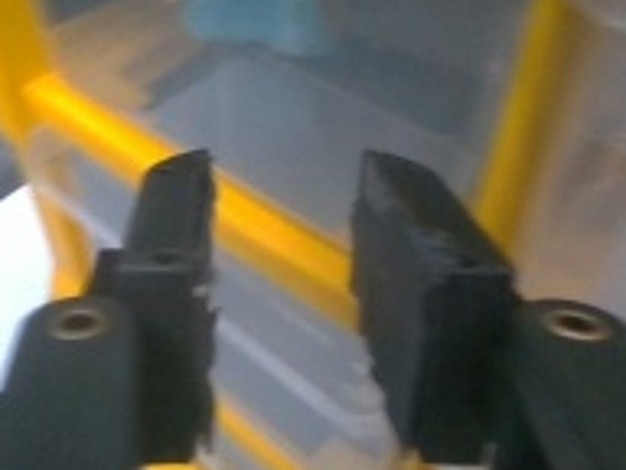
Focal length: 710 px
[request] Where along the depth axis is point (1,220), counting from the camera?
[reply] approximately 42.1 centimeters
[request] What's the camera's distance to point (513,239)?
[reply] approximately 8.9 centimeters
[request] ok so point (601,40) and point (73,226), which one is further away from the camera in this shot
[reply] point (73,226)
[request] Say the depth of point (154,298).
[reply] approximately 7.6 centimeters
